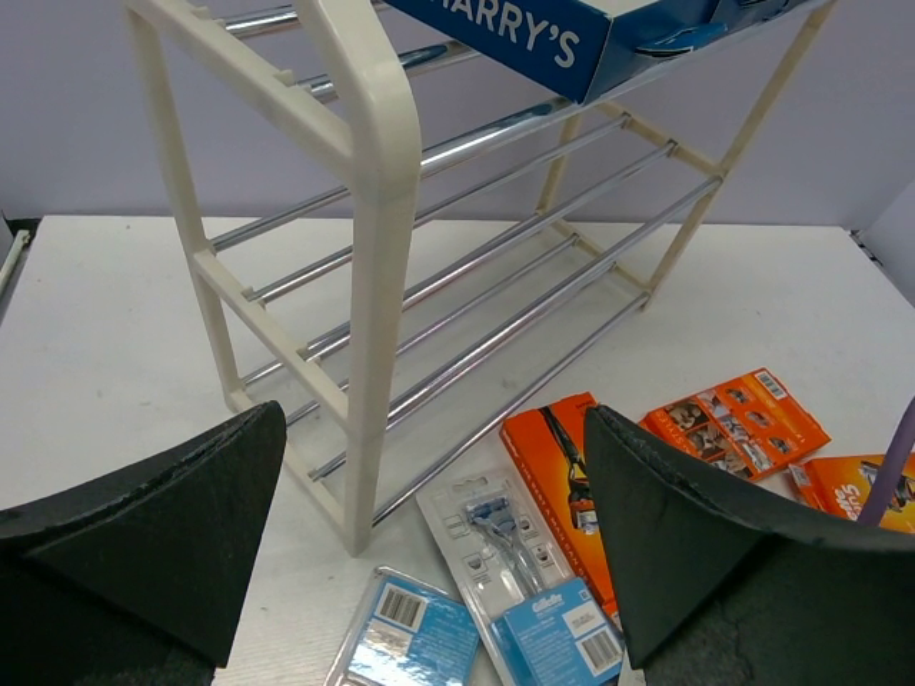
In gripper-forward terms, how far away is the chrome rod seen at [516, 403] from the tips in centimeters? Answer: 22.5
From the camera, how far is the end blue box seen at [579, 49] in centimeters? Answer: 20.7
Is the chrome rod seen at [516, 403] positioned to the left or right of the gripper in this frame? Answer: right
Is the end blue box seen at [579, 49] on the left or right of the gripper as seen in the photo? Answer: right
